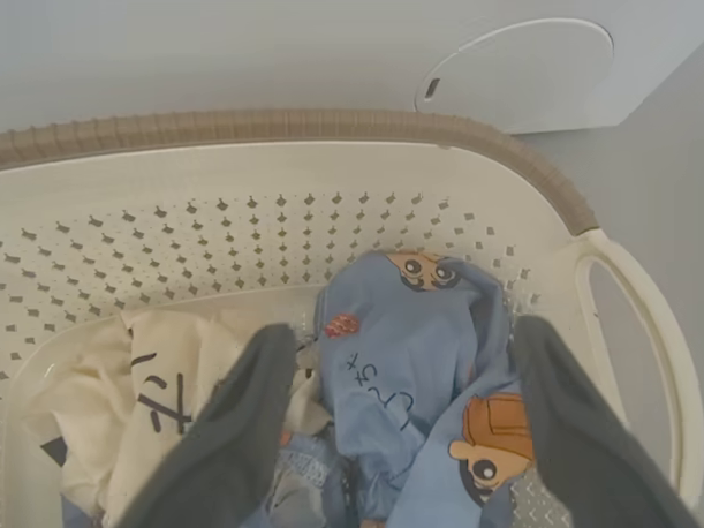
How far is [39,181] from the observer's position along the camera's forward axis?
0.212 metres

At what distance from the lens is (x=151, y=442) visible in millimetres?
232

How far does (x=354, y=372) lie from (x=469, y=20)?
160mm

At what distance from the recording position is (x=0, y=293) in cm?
25.4

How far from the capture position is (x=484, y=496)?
19.8cm

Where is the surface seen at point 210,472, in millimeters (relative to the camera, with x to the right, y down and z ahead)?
(-18, 27, 76)

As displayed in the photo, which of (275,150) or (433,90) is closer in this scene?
(275,150)

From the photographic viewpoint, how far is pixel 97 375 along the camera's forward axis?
10.30 inches

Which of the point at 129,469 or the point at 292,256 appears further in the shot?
the point at 292,256

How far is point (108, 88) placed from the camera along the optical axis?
25.3 centimetres

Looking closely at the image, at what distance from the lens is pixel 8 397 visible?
10.70 inches

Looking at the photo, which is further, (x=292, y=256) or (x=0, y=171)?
(x=292, y=256)

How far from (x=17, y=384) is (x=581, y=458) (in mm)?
275

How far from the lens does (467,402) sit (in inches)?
8.40

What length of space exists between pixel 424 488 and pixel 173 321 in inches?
5.65

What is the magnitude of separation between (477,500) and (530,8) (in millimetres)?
206

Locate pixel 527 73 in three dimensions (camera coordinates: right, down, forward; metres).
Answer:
(0.094, -0.101, 0.292)

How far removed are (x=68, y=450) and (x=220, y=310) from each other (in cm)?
9.1

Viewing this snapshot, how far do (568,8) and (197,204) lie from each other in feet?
0.609

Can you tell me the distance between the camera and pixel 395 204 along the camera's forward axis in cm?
26.1

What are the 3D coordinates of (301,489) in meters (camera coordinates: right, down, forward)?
(-0.019, 0.090, 0.227)
